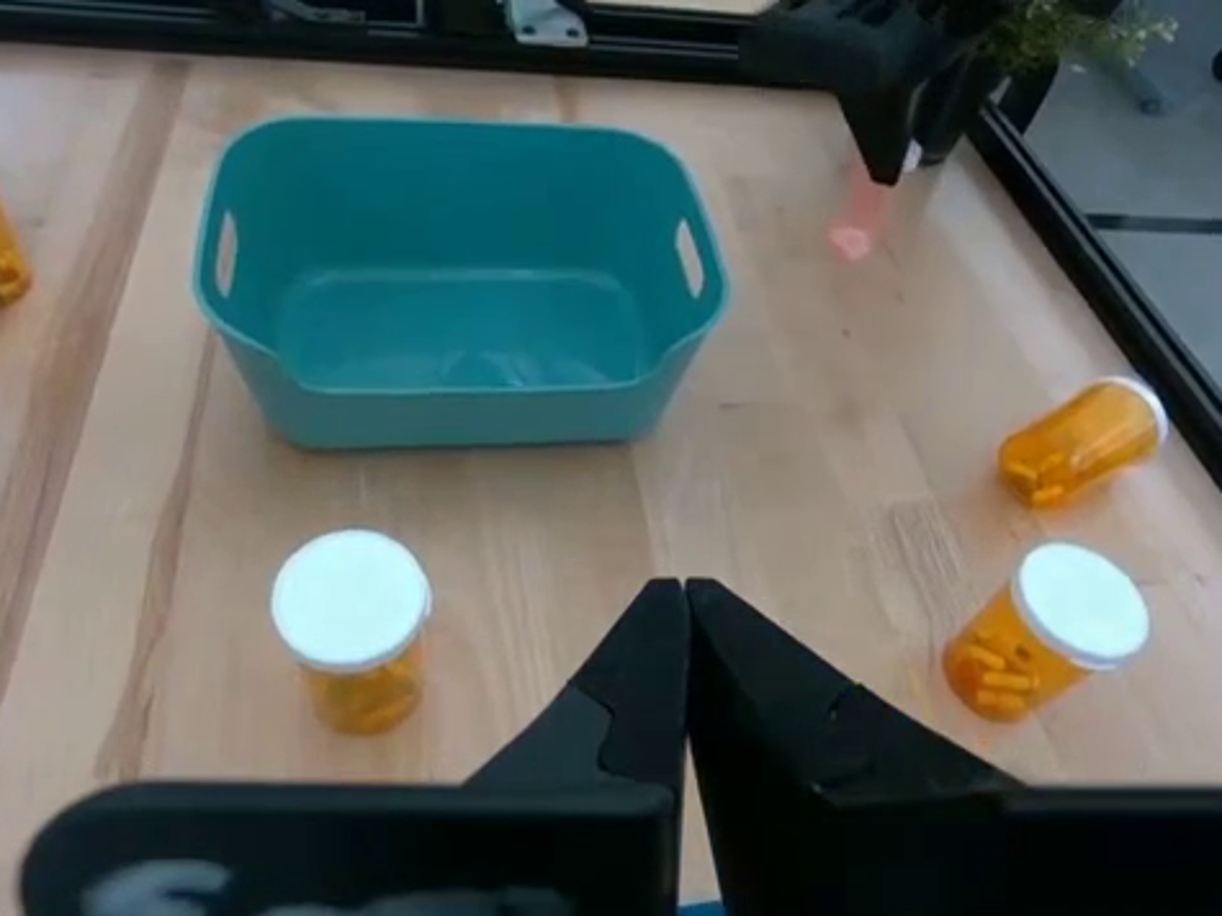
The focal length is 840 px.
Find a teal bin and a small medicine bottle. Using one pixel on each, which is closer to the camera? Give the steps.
Teal bin: pixel (459, 279), depth ≈ 43.2 cm
Small medicine bottle: pixel (351, 582), depth ≈ 24.8 cm
Depths: 24.8 < 43.2
Answer: small medicine bottle
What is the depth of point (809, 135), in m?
0.575
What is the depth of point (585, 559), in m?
0.341
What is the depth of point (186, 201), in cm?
44.3
